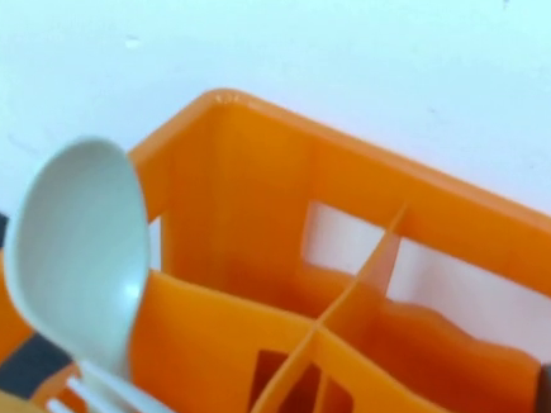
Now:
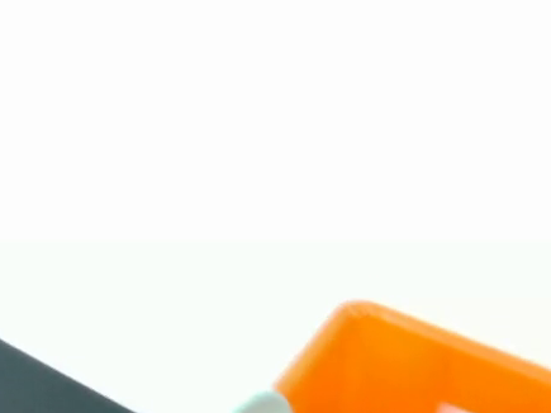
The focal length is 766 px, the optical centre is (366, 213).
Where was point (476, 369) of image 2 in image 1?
[342, 159]
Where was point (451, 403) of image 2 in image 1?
[319, 197]
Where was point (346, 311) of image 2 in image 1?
[211, 97]
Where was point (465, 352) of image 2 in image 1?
[331, 142]
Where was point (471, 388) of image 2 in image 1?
[337, 179]
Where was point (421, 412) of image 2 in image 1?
[290, 206]
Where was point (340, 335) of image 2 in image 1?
[201, 117]
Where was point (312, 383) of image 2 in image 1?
[167, 160]
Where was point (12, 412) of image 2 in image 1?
out of view
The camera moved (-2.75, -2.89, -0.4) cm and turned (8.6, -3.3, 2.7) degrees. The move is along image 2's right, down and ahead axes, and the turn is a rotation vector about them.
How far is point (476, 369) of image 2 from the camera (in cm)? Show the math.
Match in image 1: (342, 159)
Lens distortion: small
Without the rotation = (342, 159) rotated by (-8.6, 3.3, -2.7) degrees = (386, 274)
Parallax in y = 274 - 369 = -95 px
Pixels from centre = 274 - 213 = 61 px
Depth = (focal length · move down - pixels from centre · move ahead) / parallax = (766 · (-2.89) - 61 · (-0.4)) / (-95) = (-2213.74 - (-24.4)) / (-95) = -2189.34 / (-95) = 23.0 cm
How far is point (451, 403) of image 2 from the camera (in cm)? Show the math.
Match in image 1: (319, 197)
Lens distortion: small
Without the rotation = (319, 197) rotated by (-8.6, 3.3, -2.7) degrees = (365, 314)
Parallax in y = 314 - 403 = -89 px
Pixels from centre = 314 - 213 = 101 px
Depth = (focal length · move down - pixels from centre · move ahead) / parallax = (766 · (-2.89) - 101 · (-0.4)) / (-89) = (-2213.74 - (-40.4)) / (-89) = -2173.34 / (-89) = 24.4 cm
